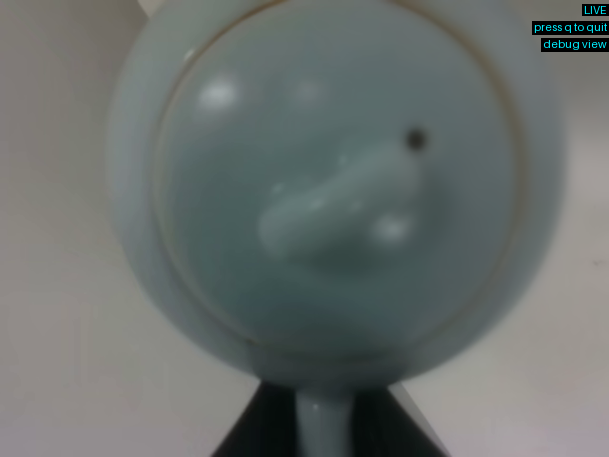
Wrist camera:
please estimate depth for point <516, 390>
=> 0.312 metres
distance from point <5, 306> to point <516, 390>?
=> 0.265 metres
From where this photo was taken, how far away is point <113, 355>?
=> 0.311 metres
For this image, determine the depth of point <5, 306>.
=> 0.283 metres
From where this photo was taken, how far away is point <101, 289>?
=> 0.297 metres
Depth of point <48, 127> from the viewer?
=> 0.264 metres
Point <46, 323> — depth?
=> 0.294 metres
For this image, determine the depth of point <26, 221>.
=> 0.274 metres
